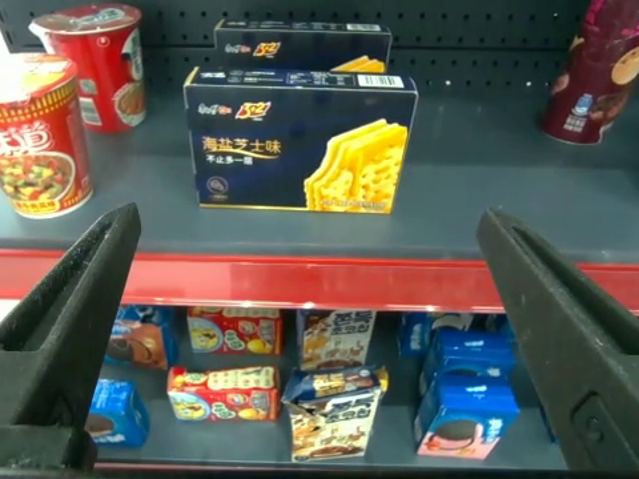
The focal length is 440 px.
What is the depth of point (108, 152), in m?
0.413
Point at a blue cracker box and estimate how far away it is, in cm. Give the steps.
Pixel: (301, 140)
Endpoints: (190, 135), (406, 145)
Apparent size = √((406 − 190)² + (145 − 135)²) = 216 px
Physical size ≈ 15.3 cm
Depth = focal length × physical size / apparent size = 440 × 15.3 / 216 = 31.2 cm
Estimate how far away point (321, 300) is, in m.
0.322
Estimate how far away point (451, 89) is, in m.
0.525
